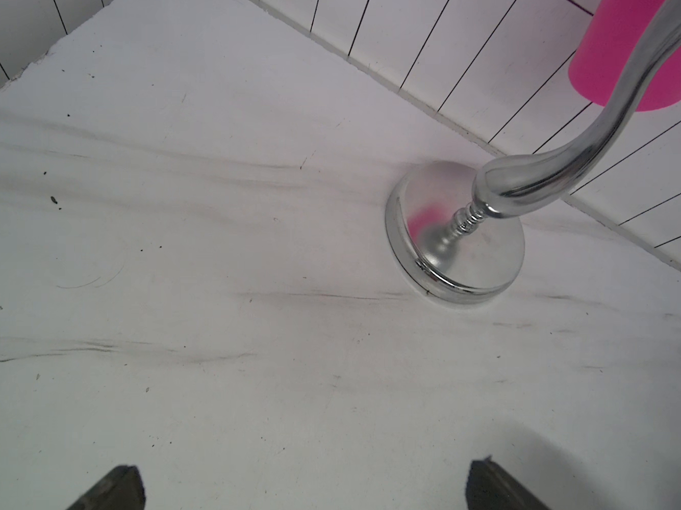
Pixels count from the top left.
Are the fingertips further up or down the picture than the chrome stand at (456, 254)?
down
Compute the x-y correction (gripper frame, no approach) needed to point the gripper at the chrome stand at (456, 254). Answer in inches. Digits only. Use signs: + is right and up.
(6.1, -1.4)
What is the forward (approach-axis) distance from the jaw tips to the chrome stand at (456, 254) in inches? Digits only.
9.5
